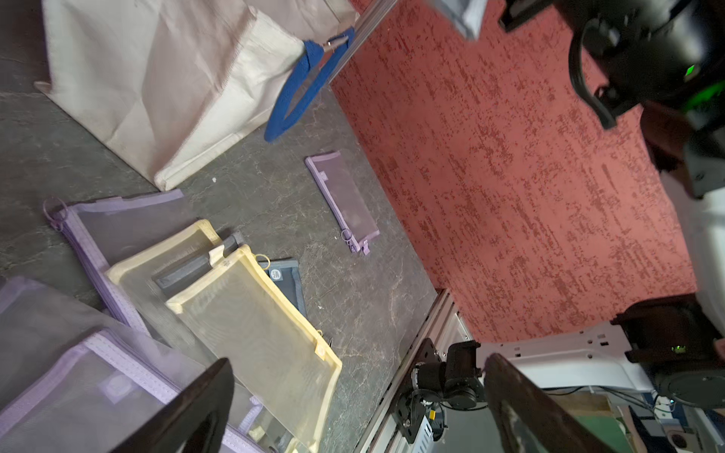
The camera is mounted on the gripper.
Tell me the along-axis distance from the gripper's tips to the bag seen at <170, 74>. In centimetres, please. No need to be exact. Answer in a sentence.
Along the gripper's pointing direction, the bag seen at <170, 74> lies ahead of the fingertips by 22 cm.
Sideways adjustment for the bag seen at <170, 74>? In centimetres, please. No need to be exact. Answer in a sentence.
The lateral offset of the bag seen at <170, 74> from the gripper fingertips is 18 cm left.
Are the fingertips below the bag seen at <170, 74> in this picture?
Yes.
